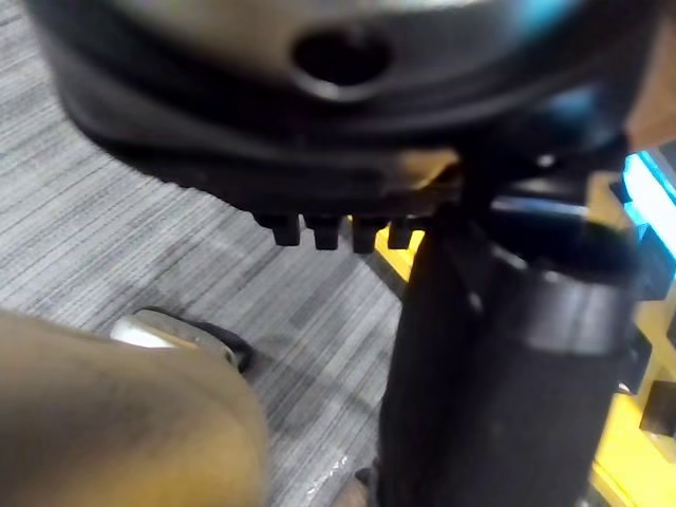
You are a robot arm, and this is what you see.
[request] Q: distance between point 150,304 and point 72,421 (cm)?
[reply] 53.0
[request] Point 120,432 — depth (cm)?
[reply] 10.4
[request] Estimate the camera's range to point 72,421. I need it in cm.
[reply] 9.6
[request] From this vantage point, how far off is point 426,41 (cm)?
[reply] 3.7
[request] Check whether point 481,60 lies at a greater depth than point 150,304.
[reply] No.
